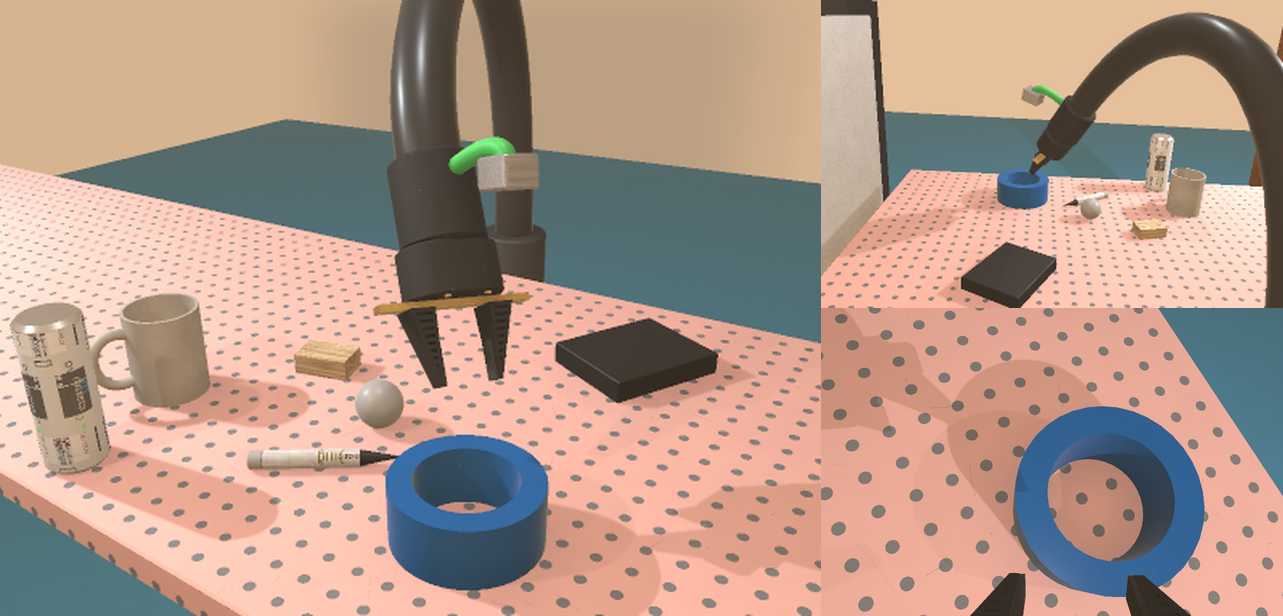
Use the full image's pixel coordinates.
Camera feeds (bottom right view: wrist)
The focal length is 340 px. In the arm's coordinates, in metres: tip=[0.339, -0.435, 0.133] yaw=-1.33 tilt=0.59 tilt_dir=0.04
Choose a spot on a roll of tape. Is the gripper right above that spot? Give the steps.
Roll of tape: pixel (1152, 478)
Where the gripper would land: (1048, 581)
Error right in the picture ~ 0.065 m
Error up in the picture ~ 0.066 m
Picture right, in the arm's axes = (cos(yaw), sin(yaw)) = (cos(-1.33), sin(-1.33)) = (0.238, -0.971)
Picture up, in the arm's axes = (-sin(yaw), cos(yaw)) = (0.971, 0.238)
Move = error right * picture right + error up * picture up = 0.065 * (0.238, -0.971) + 0.066 * (0.971, 0.238) = (0.080, -0.047) m
New position = tip + move = (0.339, -0.435) + (0.080, -0.047) = (0.419, -0.482) m
Length of the move = sqrt(0.080**2 + (-0.047)**2) = 0.093 m
Lined up (within 0.02 m)? 0.093 >= 0.02, so no
